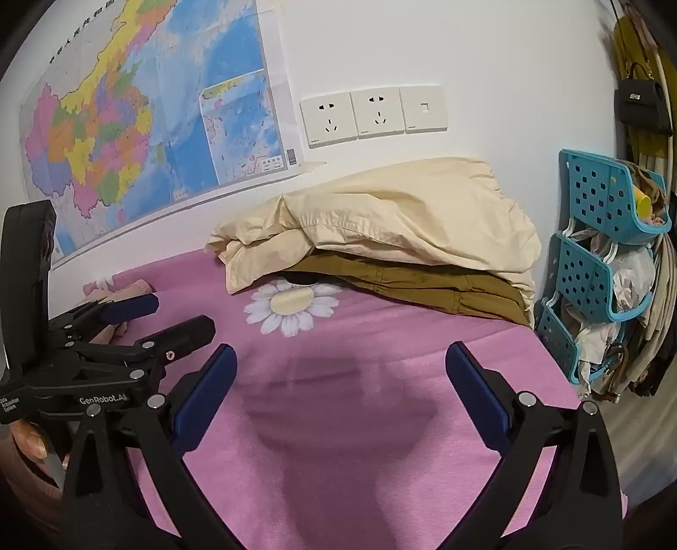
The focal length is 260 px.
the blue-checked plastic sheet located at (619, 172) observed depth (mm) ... No blue-checked plastic sheet in view.
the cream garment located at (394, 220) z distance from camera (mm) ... 261
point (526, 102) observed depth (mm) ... 366
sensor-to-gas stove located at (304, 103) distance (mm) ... Not in the image.
